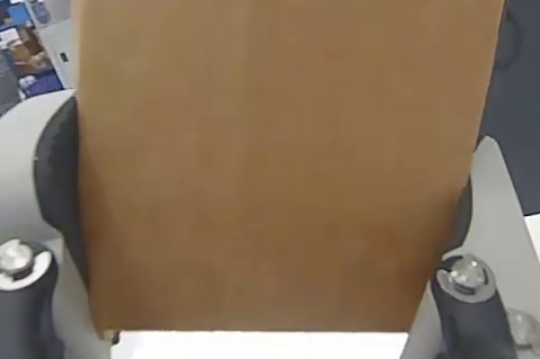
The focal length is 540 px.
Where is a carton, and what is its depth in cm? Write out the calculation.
Location: (286, 80)
Edge pixels: (76, 99), (488, 87)
Size in the image = √((488 - 76)² + (99 - 87)²) = 412 px
Actual size ≈ 7.9 cm
Depth = focal length × actual size / size in the image = 540 × 7.9 / 412 = 10.4 cm
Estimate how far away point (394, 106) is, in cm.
10.3
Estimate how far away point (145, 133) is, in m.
0.104
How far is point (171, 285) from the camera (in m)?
0.114
